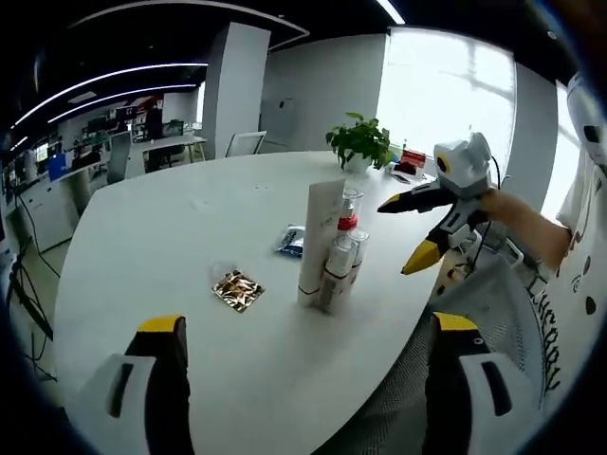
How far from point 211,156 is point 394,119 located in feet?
8.368

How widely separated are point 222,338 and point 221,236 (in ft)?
0.803

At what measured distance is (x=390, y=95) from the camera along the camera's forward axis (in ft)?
6.435

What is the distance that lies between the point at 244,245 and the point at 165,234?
0.201 metres

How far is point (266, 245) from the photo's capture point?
406 millimetres

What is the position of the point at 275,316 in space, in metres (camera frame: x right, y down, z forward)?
(-0.046, 0.127, 0.262)

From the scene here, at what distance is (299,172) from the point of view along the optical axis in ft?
2.983

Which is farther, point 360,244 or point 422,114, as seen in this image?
point 422,114

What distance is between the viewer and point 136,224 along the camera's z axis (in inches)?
15.48

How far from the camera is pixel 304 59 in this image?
2.416 m

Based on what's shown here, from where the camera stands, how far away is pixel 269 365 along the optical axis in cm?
19.6

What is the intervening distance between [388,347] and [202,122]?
11.059 ft

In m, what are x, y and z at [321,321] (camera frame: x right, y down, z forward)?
(0.019, 0.135, 0.263)

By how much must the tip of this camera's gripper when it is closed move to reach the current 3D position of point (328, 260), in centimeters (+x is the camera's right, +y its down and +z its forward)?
(2.7, -1.0, 11.4)

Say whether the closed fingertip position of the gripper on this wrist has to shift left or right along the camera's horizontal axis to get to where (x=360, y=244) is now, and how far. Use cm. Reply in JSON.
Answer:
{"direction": "right", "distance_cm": 6.7}

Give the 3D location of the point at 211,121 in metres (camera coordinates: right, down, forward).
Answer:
(-1.378, -1.495, 2.328)

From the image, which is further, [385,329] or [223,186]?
[223,186]

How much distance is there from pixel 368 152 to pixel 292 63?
116.12 inches

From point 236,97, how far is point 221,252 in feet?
9.156

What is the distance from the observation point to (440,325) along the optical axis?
0.255ft

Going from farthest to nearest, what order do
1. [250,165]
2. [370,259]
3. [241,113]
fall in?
[241,113]
[250,165]
[370,259]

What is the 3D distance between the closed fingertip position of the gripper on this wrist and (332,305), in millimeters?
156

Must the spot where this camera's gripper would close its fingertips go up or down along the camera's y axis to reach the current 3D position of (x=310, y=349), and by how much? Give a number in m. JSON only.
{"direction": "down", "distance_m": 0.106}

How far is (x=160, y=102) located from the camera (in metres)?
3.655

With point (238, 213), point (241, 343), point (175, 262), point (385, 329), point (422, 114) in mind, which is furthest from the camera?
point (422, 114)

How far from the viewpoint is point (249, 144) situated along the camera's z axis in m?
1.341

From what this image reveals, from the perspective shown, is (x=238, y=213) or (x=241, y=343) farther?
(x=238, y=213)
